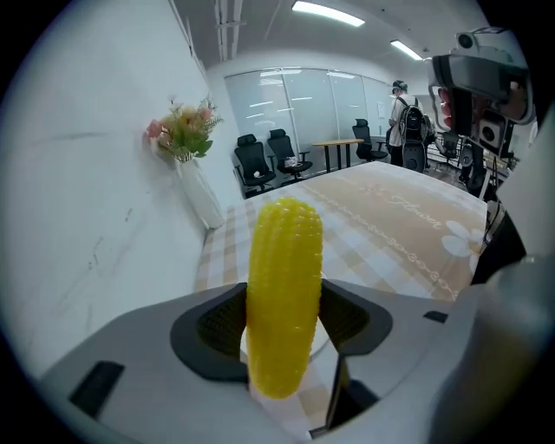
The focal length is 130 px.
Guess how far the bumpy yellow corn cob is from the lens. Use a full sentence.
Seen from the camera, the bumpy yellow corn cob lies at a depth of 9.0 centimeters.

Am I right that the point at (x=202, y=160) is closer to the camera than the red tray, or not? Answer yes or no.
I can't spot any red tray.

